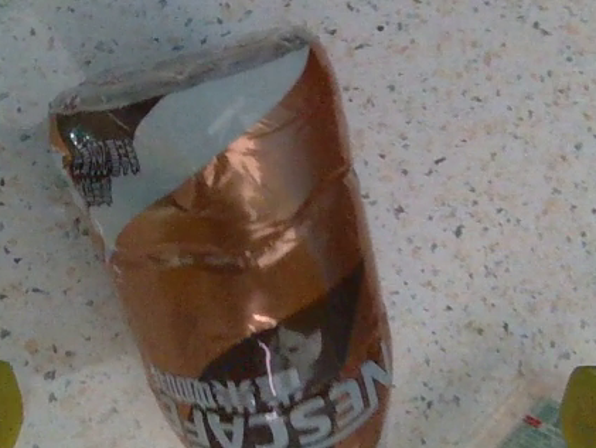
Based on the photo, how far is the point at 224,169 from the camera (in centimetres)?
8.9

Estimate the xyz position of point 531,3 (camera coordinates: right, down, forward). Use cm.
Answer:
(8.7, -8.2, 20.2)

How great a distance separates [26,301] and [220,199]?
7.3 centimetres

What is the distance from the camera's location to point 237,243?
0.305 feet

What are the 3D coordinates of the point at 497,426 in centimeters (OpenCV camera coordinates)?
(7.3, 7.4, 20.8)

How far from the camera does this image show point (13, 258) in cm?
13.2

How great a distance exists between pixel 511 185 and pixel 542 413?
3.16 inches

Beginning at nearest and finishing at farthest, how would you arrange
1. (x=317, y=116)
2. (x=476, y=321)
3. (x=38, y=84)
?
(x=317, y=116)
(x=38, y=84)
(x=476, y=321)

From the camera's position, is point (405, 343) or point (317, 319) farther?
point (405, 343)

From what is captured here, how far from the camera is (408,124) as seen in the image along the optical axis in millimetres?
182

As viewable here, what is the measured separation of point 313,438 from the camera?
0.110 m

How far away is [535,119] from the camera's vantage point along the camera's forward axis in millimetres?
209

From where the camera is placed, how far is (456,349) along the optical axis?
0.660ft

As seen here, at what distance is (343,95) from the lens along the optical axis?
169mm

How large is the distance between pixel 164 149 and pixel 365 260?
4.4 cm

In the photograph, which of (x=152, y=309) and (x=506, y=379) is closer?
(x=152, y=309)

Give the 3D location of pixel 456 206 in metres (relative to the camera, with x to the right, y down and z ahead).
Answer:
(0.055, -0.006, 0.195)

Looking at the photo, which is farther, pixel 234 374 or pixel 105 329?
pixel 105 329

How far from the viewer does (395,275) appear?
18.5 cm

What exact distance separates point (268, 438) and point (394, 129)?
10.8 centimetres

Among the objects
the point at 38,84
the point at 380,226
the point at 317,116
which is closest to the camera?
the point at 317,116

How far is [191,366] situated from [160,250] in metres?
0.023

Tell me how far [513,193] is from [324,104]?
0.135 meters
